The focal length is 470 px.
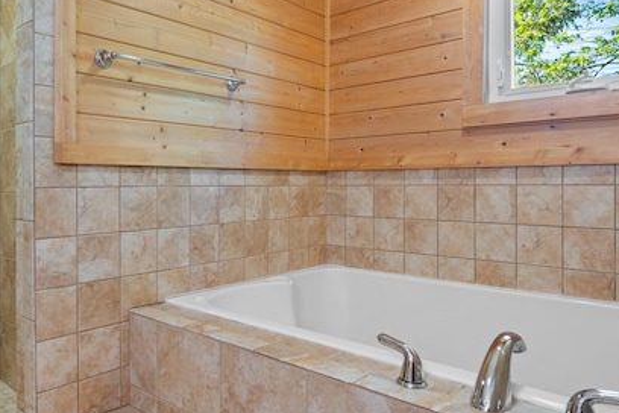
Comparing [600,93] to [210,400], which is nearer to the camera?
[210,400]

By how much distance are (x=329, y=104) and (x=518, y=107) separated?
1010mm

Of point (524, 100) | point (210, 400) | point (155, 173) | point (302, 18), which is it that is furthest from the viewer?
point (302, 18)

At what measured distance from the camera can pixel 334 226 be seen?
2786 mm

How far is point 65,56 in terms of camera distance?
1481mm

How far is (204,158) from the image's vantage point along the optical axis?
2011mm

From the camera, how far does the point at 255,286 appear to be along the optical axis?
7.09 feet

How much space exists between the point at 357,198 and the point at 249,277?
0.80 m

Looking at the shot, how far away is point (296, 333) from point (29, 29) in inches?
51.2

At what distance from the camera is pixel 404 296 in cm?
240

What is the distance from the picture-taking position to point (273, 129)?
2.43 meters

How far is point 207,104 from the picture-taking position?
6.72ft

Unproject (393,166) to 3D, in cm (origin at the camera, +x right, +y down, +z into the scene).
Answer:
(42, -21, 255)

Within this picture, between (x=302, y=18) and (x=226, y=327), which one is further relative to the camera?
(x=302, y=18)

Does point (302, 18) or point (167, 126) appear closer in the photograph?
point (167, 126)

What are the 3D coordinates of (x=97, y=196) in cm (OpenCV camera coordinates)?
(-75, -3, 160)

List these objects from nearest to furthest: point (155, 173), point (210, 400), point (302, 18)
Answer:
1. point (210, 400)
2. point (155, 173)
3. point (302, 18)

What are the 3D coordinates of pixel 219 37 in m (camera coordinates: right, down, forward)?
(-0.42, -0.78, 2.10)

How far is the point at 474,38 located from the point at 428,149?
54 cm

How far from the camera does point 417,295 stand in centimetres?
236

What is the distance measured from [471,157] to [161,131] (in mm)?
1412

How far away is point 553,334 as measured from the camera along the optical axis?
2039mm

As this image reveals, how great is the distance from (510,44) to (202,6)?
4.58 feet
